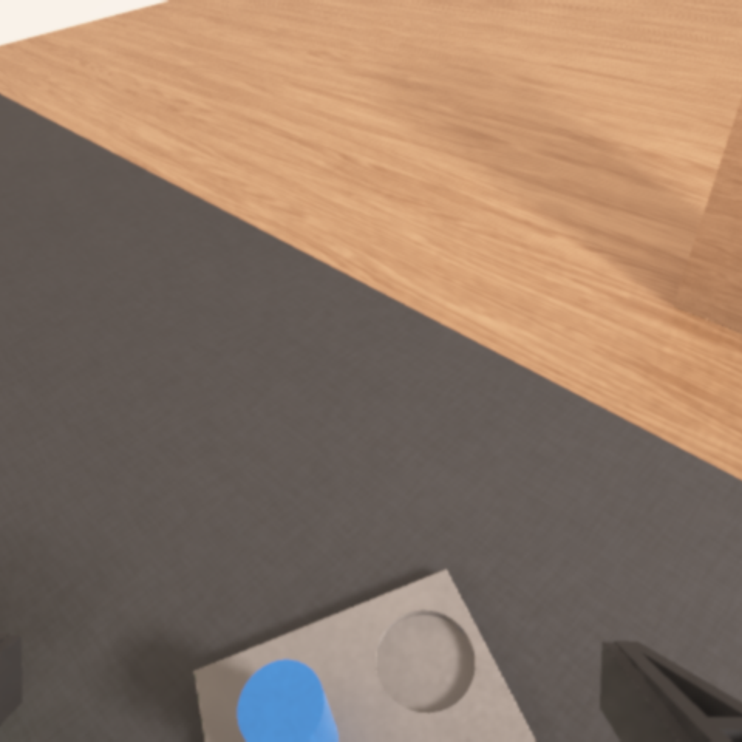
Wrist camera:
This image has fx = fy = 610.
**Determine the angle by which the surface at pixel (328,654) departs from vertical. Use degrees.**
about 90°

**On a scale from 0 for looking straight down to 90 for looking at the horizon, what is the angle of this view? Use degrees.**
about 47°

